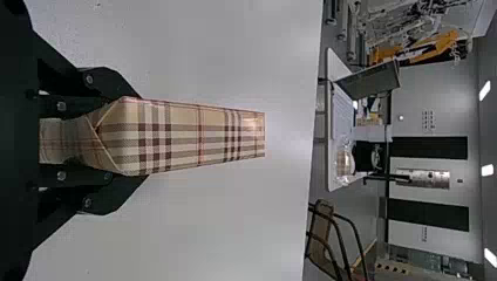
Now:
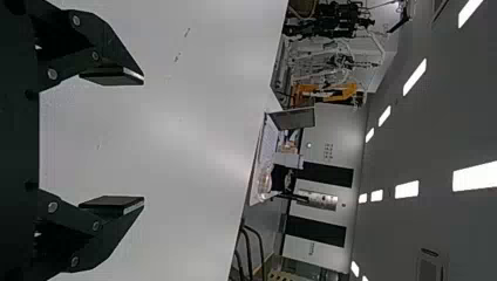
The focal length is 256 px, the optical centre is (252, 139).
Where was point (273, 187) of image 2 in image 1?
[358, 168]
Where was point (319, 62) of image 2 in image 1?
[397, 17]
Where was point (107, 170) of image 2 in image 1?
out of view
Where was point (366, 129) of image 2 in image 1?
[478, 85]
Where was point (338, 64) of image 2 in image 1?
[423, 12]
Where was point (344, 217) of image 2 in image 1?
[462, 195]
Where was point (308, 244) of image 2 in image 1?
[420, 229]
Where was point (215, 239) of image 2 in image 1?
[266, 237]
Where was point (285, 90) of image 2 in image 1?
[360, 61]
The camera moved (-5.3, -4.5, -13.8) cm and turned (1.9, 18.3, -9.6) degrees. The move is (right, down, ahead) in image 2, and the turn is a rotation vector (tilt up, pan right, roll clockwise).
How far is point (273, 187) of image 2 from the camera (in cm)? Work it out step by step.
Match in image 1: (358, 168)
Lens distortion: small
Without the rotation = (358, 168) rotated by (-1.9, -18.3, 9.6) degrees = (265, 184)
Shift in x = 265 − 273 = -8 px, too small to triangulate
Depth by eye ≈ 163.1 cm
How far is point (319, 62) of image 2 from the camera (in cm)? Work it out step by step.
Match in image 1: (397, 17)
Lens distortion: small
Without the rotation = (397, 17) rotated by (-1.9, -18.3, 9.6) degrees = (317, 57)
Shift in y = 57 − 62 = -5 px, too small to triangulate
Depth by eye ≈ 493.7 cm
